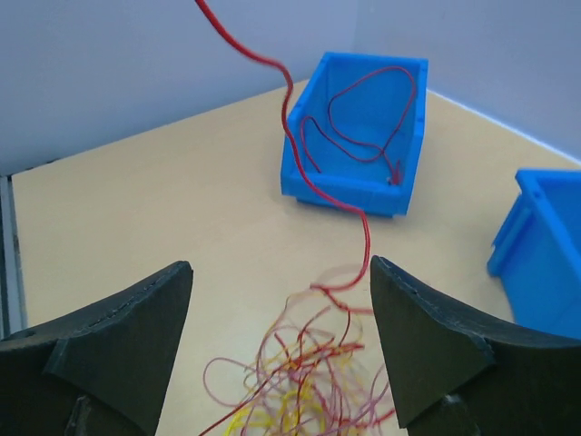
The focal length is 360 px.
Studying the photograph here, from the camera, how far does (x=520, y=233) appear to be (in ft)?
1.06

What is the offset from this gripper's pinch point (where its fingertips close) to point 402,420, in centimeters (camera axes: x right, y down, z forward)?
(3.9, 4.2, -4.0)

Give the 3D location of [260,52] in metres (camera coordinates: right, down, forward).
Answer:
(-0.061, -0.329, 0.698)

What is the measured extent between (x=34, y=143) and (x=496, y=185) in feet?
2.32

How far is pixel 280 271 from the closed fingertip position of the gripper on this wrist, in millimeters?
247

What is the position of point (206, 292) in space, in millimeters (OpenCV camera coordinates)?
(-90, 75, 377)

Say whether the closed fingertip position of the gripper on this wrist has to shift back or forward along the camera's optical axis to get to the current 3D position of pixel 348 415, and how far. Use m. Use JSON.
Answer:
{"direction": "forward", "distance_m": 0.139}

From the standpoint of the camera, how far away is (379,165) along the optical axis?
515mm

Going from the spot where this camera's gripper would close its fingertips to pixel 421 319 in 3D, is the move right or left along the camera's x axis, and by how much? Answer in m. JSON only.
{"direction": "right", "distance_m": 0.038}

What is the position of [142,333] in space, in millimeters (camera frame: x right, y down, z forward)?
(-42, 32, 101)

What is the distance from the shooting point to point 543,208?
0.29 m

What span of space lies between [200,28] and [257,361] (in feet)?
1.82

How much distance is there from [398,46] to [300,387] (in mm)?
677

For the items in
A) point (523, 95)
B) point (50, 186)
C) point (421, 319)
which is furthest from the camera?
point (523, 95)

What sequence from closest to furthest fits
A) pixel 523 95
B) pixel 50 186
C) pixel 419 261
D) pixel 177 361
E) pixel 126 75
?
pixel 177 361, pixel 419 261, pixel 50 186, pixel 523 95, pixel 126 75

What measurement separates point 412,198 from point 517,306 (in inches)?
7.19

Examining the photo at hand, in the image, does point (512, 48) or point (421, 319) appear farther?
point (512, 48)

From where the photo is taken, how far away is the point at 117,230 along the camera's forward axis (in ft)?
1.46

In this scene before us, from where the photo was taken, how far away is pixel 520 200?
12.55 inches

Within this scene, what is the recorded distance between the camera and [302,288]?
0.38m

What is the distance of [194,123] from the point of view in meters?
0.62

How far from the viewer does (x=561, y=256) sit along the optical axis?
26.2 centimetres

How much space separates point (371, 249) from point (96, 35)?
0.52 meters

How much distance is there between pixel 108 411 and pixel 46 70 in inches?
24.26

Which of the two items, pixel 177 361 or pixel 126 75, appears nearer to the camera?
pixel 177 361

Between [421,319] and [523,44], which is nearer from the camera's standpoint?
[421,319]

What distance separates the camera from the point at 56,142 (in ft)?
1.95
